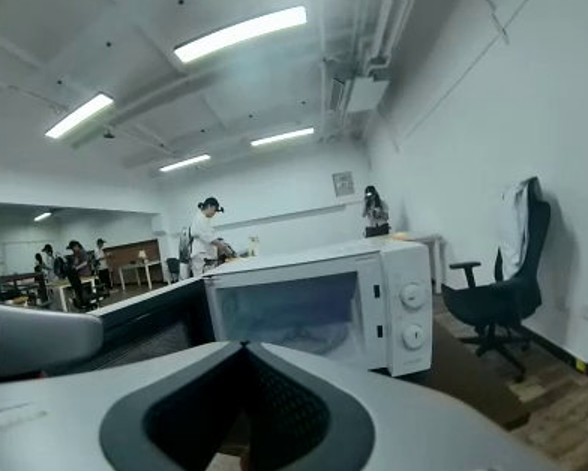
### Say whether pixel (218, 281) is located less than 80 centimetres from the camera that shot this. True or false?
true

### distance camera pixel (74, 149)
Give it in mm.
3109

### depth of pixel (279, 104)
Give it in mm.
3932

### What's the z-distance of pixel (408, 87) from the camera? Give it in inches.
105.0

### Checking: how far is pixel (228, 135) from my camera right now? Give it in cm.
451.5

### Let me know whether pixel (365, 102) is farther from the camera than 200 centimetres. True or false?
true

